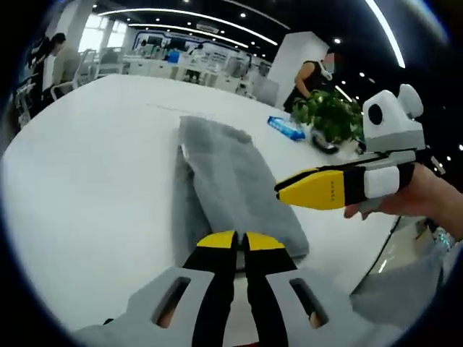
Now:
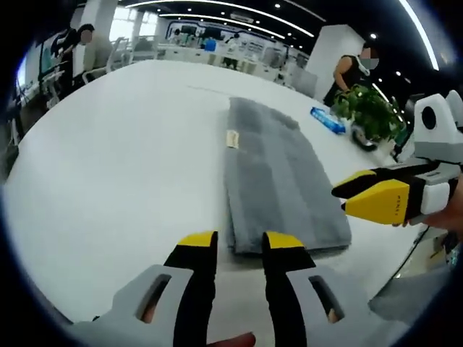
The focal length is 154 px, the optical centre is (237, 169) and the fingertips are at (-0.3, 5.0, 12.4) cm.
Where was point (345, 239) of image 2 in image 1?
[303, 248]
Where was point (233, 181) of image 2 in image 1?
[179, 200]
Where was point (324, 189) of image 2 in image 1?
[274, 200]
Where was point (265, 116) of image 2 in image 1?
[216, 132]
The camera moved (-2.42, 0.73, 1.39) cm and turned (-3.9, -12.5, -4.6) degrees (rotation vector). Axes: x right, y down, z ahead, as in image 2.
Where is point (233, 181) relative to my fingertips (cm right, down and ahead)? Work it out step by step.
Match in image 1: (179, 200)
Lens distortion: too large to triangulate
Depth ≈ 17.7 cm
Right of the camera = (x - centre x) × depth / focal length = (233 - 237) × 17.7 / 154 = -0.5 cm
Down from the camera = (y - centre y) × depth / focal length = (181 - 169) × 17.7 / 154 = 1.4 cm
Offset = (right, down, depth) - fingertips = (-0.5, 1.4, 17.7) - (-0.3, 5.0, 12.4) = (-0.2, -3.6, 5.3) cm
Is that point where the fingertips would close? no
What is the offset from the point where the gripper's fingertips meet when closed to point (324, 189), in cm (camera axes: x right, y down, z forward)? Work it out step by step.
Match in image 1: (274, 200)
Lens distortion: too large to triangulate
Depth ≈ 22.0 cm
Right of the camera ≈ 14.1 cm
Down from the camera ≈ 3.2 cm
Offset = (right, down, depth) - fingertips = (14.1, 3.2, 22.0) - (-0.3, 5.0, 12.4) = (14.4, -1.8, 9.6) cm
Is that point where the fingertips would close? no
